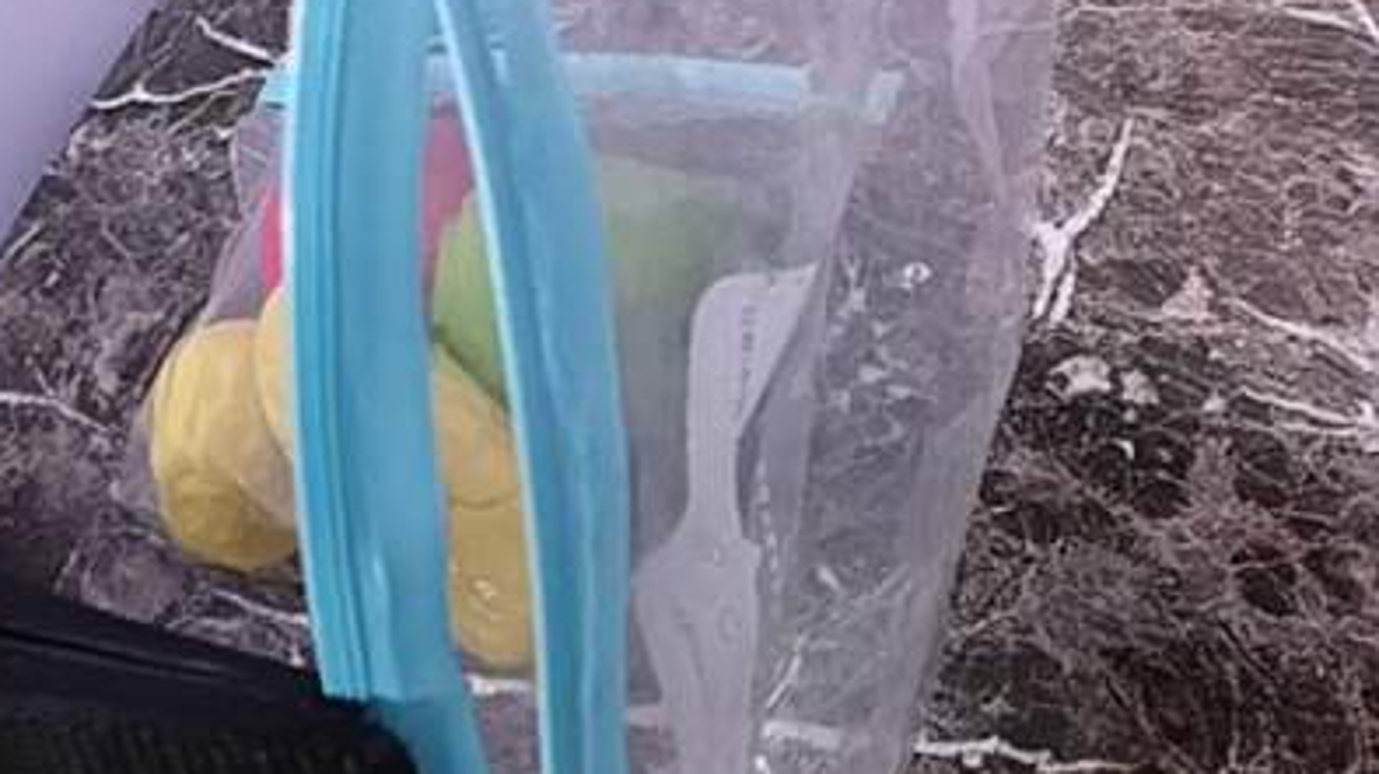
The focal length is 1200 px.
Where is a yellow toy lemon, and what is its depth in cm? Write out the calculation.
Position in the image: (222, 471)
Opposite edges: (194, 335), (241, 568)
Span in pixels = √((241 − 194)² + (568 − 335)²) = 238 px
Real span ≈ 6.6 cm
Depth = focal length × real span / span in pixels = 1200 × 6.6 / 238 = 33.3 cm
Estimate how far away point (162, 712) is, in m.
0.094
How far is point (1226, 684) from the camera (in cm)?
24.5
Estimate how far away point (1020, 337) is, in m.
0.294
